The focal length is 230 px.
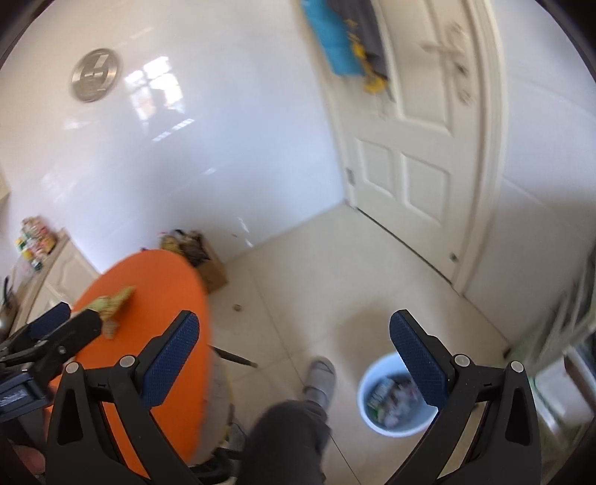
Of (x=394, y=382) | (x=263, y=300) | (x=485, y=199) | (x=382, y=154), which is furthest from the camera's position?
(x=263, y=300)

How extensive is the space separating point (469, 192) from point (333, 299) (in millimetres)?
777

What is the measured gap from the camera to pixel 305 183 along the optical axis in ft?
4.754

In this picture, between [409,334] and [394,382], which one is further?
[394,382]

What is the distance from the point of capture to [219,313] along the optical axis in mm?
1208

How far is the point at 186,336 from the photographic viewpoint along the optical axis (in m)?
0.093

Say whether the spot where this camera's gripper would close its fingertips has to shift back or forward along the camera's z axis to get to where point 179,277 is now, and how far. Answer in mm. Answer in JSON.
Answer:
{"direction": "forward", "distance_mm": 244}

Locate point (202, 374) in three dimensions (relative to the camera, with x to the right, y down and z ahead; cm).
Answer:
(-10.5, 14.9, 22.3)

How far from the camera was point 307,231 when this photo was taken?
4.958 feet

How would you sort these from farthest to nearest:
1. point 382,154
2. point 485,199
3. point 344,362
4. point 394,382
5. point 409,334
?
point 382,154, point 344,362, point 394,382, point 485,199, point 409,334

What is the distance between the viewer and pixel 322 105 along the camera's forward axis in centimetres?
118.8

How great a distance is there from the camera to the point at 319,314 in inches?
41.46

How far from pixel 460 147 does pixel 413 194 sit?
1.269 feet

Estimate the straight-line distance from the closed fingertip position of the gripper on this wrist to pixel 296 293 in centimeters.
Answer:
107.3

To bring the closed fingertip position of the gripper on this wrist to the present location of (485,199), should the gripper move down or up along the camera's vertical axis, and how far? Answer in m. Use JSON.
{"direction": "up", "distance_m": 0.192}

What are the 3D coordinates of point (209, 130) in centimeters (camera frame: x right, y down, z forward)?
(-43.7, -61.1, 104.3)

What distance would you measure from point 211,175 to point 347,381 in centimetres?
121.7

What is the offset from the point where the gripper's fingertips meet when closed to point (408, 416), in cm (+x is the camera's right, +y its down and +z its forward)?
(39.1, 53.9, 41.5)

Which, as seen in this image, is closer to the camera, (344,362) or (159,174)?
(344,362)

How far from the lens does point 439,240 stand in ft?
2.972

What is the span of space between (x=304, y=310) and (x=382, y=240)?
0.611 metres

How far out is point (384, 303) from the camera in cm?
99.1

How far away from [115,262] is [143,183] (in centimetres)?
57.8

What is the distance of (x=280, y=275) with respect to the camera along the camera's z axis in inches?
51.06

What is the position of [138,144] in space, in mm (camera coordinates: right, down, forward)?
(-805, -528, 911)

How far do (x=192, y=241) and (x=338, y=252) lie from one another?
0.844m

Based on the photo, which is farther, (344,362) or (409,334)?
(344,362)
